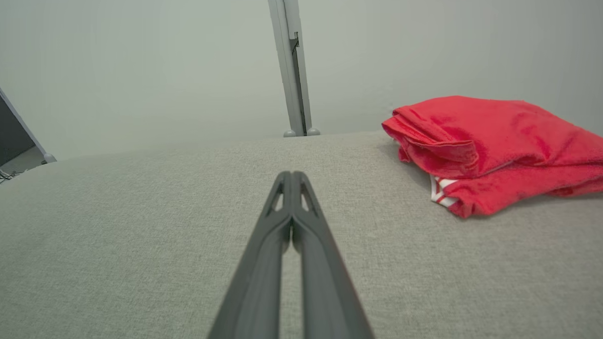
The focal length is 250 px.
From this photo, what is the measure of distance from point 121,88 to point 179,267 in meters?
0.75

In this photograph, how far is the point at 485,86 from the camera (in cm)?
62.1

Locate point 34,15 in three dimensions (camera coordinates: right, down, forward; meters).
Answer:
(-0.764, -0.442, 0.629)

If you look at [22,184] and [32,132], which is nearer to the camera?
[22,184]

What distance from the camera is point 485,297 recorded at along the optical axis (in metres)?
0.18

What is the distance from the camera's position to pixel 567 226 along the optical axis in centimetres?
21.7

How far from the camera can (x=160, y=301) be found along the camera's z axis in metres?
0.20

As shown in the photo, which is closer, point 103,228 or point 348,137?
point 103,228

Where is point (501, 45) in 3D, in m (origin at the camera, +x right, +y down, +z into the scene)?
(0.467, -0.290, 0.566)

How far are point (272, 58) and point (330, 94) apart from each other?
18.2 centimetres

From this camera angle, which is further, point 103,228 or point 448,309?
point 103,228

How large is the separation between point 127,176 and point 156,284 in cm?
25.3

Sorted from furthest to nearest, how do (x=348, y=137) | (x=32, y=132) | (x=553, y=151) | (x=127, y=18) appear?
1. (x=32, y=132)
2. (x=127, y=18)
3. (x=348, y=137)
4. (x=553, y=151)

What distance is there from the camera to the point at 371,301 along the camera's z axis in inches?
7.29

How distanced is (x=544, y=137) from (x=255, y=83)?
61.2 cm

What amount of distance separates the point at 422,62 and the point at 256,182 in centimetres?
53.6

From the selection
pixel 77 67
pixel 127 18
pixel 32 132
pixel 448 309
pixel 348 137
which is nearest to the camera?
pixel 448 309

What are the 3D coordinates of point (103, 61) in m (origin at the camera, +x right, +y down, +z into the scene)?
(-0.586, -0.318, 0.689)

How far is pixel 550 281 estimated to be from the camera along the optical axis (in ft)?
0.59

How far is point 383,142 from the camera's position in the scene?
0.39m

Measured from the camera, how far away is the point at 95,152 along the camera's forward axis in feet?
2.90

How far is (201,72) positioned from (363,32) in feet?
1.45

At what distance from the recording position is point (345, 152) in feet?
1.21
